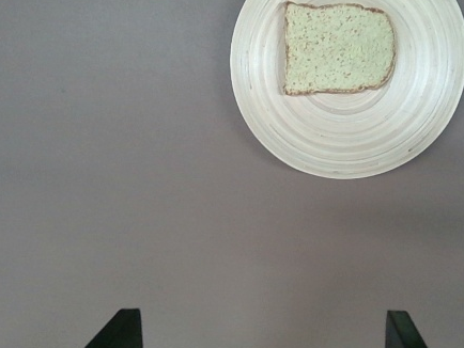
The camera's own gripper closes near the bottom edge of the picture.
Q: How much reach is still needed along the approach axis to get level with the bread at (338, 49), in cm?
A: About 38.9 centimeters, forward only.
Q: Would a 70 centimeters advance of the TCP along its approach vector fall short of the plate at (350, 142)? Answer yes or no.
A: No
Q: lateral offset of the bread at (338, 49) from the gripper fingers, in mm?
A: About 72 millimeters right, I think.
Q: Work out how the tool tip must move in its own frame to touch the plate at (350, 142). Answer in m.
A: Go 0.092 meters right, 0.076 meters up and 0.414 meters forward.
